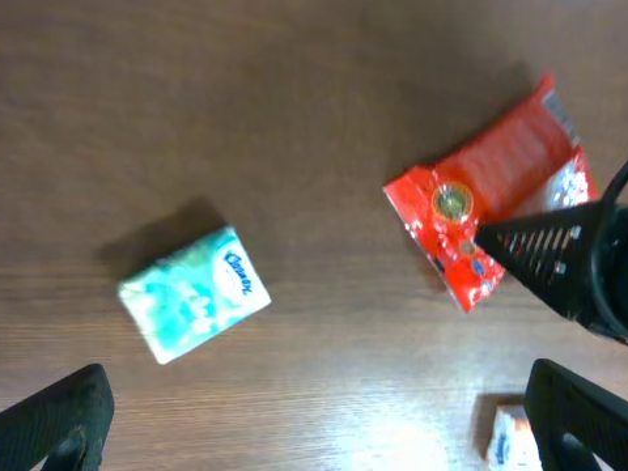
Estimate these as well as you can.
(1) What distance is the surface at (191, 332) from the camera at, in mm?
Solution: Approx. 248 mm.
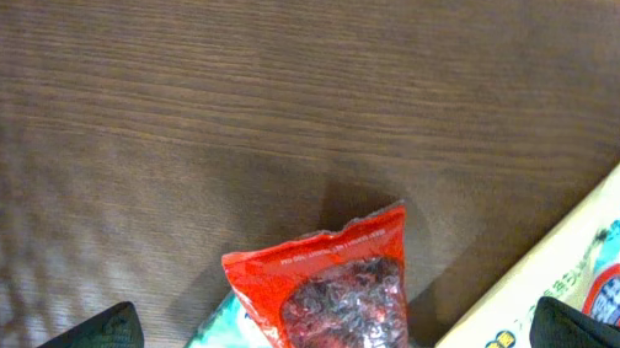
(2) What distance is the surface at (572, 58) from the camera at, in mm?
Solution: Approx. 220 mm.
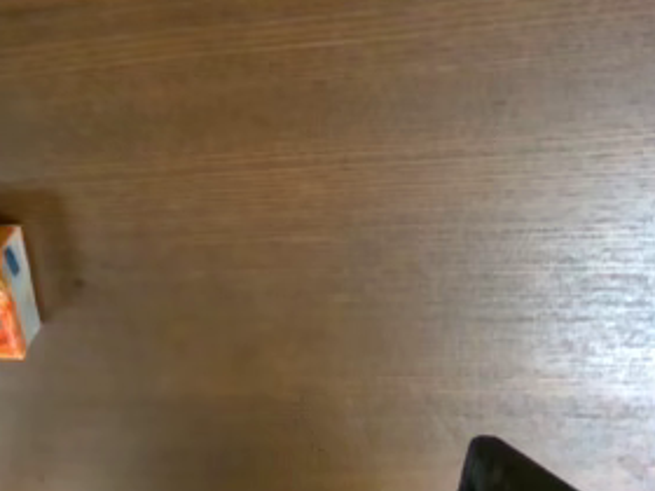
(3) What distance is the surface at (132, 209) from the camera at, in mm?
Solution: Approx. 297 mm.
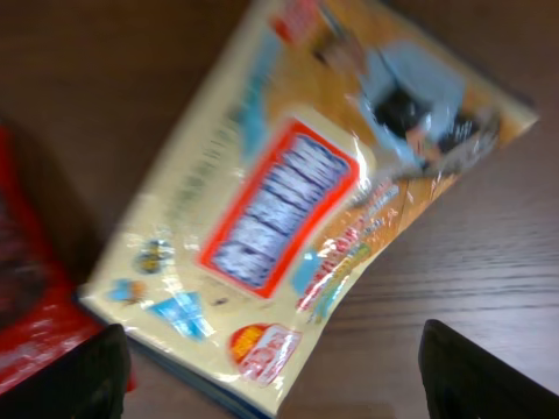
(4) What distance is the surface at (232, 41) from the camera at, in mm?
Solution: Approx. 188 mm.
